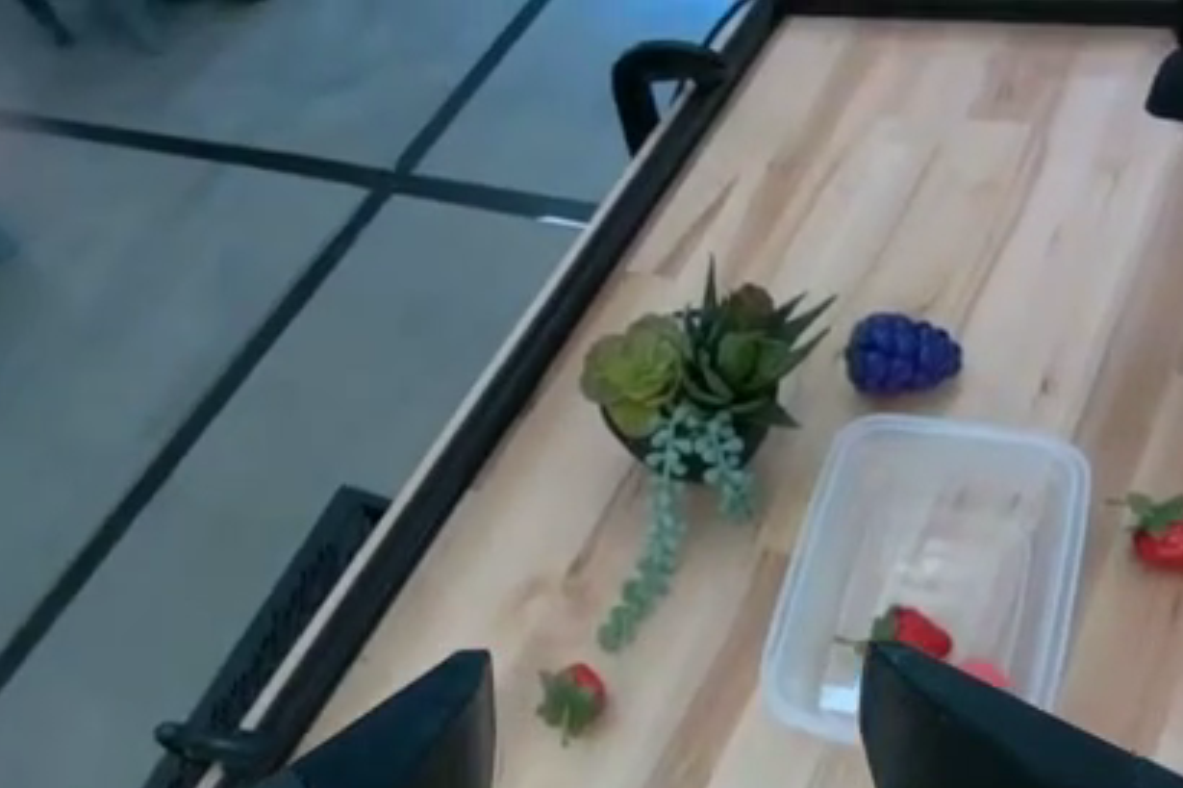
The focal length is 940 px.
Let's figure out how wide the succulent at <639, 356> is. 59 mm
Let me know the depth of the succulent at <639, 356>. 513 mm
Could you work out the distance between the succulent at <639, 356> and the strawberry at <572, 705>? 191 mm
